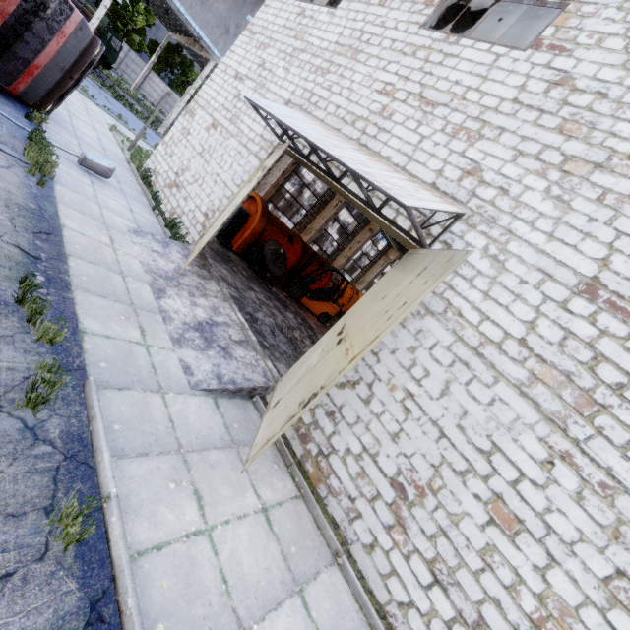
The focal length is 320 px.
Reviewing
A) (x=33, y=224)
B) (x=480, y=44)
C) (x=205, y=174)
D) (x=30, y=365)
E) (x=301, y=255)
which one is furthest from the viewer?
(x=301, y=255)

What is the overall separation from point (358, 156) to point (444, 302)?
337 cm

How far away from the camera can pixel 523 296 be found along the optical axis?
488cm

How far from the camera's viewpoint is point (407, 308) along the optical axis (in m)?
3.65

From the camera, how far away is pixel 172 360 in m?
5.44

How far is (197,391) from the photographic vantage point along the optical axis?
531 centimetres

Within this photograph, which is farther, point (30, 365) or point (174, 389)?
point (174, 389)

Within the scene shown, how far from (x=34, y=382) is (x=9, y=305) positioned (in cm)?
146

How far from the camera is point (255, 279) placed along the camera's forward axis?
486 inches

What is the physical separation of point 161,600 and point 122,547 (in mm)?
601

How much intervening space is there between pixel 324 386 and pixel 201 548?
7.15 feet

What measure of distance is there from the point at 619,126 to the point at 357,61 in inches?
246

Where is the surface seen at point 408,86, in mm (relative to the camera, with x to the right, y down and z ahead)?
(2133, -5248, 7223)

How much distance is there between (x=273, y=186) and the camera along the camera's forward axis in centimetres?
1603

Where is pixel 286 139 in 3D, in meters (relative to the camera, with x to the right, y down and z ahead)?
(-0.79, -4.97, 8.91)

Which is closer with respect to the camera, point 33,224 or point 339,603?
point 339,603

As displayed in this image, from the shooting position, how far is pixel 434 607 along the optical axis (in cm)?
436

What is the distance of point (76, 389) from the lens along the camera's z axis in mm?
3725

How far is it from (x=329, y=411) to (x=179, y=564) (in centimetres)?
332

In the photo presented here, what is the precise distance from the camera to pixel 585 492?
3934mm

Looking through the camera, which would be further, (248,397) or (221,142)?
(221,142)

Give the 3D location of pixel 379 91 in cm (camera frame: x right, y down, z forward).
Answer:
(156, -542, 763)

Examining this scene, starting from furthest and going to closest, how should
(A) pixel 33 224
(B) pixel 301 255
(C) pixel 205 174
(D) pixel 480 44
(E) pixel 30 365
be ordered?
(B) pixel 301 255, (C) pixel 205 174, (D) pixel 480 44, (A) pixel 33 224, (E) pixel 30 365
